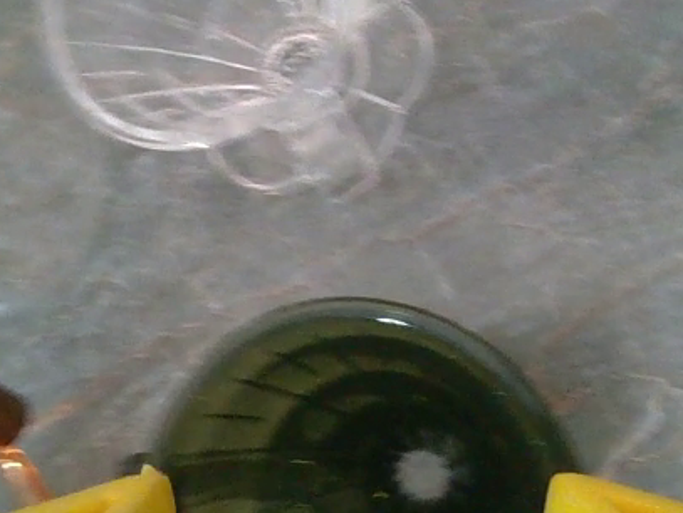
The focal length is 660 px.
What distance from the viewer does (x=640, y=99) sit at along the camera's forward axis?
0.21m

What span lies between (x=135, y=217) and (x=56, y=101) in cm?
7.2

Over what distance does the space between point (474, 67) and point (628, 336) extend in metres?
0.11

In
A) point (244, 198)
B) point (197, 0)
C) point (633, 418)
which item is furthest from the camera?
point (197, 0)

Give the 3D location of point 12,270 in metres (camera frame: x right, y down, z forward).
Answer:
(-0.145, 0.006, 0.291)

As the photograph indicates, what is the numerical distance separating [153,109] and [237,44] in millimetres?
89

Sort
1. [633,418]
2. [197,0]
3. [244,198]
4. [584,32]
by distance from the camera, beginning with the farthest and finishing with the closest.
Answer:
[197,0] → [244,198] → [584,32] → [633,418]

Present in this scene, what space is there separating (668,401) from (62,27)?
0.21 meters

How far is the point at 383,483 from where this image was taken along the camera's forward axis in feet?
0.64

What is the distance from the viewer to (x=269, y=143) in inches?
10.12

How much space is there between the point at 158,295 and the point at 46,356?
5.9 centimetres

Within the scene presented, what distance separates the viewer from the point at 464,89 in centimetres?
23.4

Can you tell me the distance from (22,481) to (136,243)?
0.11m

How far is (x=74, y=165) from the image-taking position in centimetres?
28.8

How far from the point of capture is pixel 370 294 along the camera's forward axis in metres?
0.23

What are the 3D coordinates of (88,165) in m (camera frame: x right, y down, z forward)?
(-0.109, -0.039, 0.285)

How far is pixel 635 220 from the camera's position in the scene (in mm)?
209

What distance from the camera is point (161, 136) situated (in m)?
0.17

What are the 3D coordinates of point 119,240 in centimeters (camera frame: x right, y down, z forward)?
(-9.2, -0.7, 27.4)

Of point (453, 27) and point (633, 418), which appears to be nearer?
point (633, 418)

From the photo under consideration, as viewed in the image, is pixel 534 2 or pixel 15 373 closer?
pixel 534 2

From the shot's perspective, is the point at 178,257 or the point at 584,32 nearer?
the point at 584,32

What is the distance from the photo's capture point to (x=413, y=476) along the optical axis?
0.638 ft
